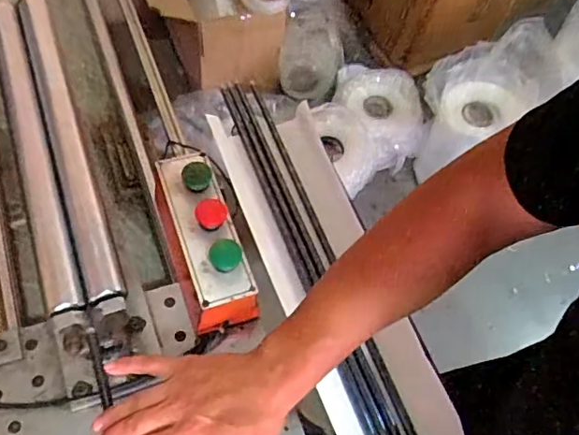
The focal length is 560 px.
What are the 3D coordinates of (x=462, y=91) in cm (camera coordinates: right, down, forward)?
(50.6, -36.9, 168.8)

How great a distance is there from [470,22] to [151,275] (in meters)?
1.809

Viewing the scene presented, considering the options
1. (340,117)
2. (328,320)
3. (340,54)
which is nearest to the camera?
(328,320)

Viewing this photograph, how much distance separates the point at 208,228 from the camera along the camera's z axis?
70.6cm

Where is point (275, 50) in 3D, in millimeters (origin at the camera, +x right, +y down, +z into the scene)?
(-45, -523, 1790)

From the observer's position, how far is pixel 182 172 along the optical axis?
737 mm

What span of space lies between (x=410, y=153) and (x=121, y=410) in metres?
1.482

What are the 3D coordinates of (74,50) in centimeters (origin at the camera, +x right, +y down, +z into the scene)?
(-40.7, -31.6, 106.0)

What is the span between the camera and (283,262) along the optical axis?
0.785 metres

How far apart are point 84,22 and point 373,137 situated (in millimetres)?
921

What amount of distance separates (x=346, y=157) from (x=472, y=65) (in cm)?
46.0

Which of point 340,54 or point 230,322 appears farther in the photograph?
point 340,54

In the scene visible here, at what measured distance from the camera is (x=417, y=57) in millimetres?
2191

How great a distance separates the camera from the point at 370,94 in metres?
1.867

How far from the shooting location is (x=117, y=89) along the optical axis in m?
1.048

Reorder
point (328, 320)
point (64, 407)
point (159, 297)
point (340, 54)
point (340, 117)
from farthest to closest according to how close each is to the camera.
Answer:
point (340, 54) → point (340, 117) → point (159, 297) → point (64, 407) → point (328, 320)

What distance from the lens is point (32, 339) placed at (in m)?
0.714

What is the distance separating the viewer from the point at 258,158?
36.32 inches

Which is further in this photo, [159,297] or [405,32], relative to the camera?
[405,32]

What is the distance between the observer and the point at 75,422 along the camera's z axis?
656 millimetres

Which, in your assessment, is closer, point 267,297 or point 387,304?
point 387,304

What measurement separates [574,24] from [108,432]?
1843 mm

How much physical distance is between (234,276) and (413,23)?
1708mm
